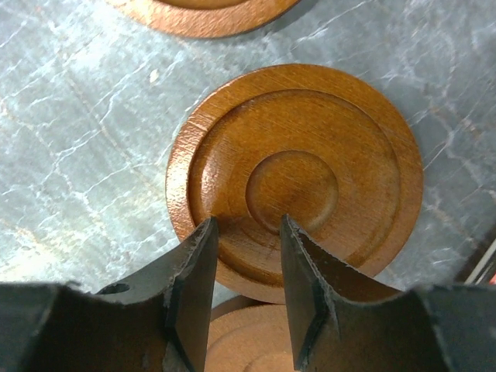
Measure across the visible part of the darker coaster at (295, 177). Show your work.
Actual size ≈ 10.8 cm
Opposite edges: (171, 215), (414, 143)
Size in pixels = sqrt((414 - 171)^2 + (215 - 143)^2) = 253 px
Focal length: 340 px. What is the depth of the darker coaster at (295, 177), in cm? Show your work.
Depth = focal length * actual size / size in pixels = 340 * 10.8 / 253 = 14.5 cm
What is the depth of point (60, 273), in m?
0.177
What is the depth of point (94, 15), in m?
0.135
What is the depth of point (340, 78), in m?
0.127
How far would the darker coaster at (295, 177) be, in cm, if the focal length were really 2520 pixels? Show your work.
Depth = focal length * actual size / size in pixels = 2520 * 10.8 / 253 = 107.6 cm
